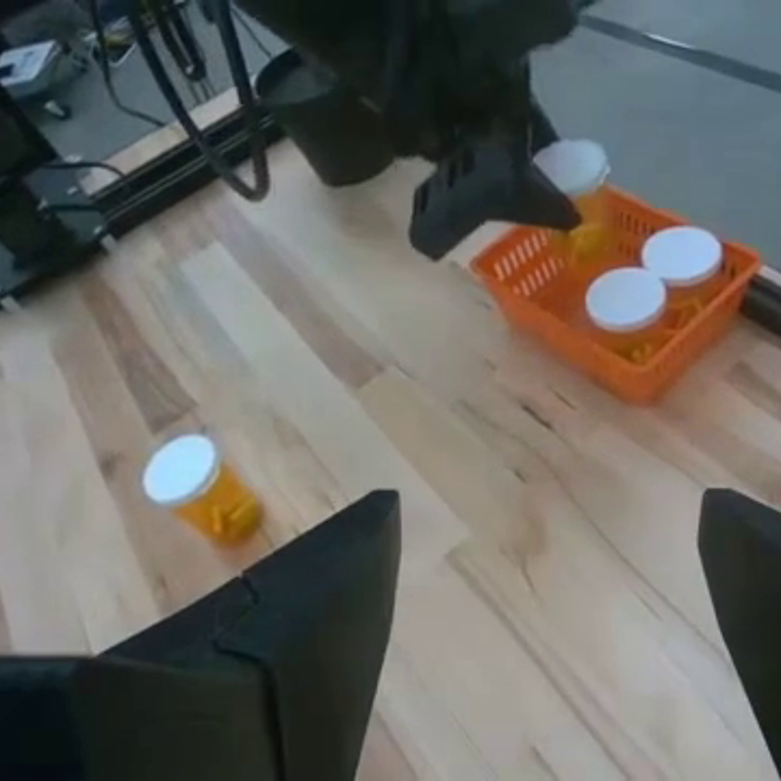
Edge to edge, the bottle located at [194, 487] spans 40 mm.
